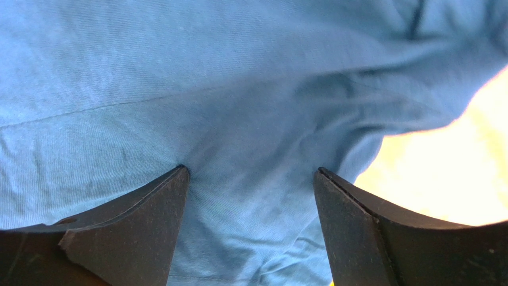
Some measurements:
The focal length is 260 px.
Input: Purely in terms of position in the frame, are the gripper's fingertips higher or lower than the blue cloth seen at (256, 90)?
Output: lower
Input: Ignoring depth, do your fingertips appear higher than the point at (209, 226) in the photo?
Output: yes
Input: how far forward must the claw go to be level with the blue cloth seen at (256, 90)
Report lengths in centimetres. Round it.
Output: 3 cm
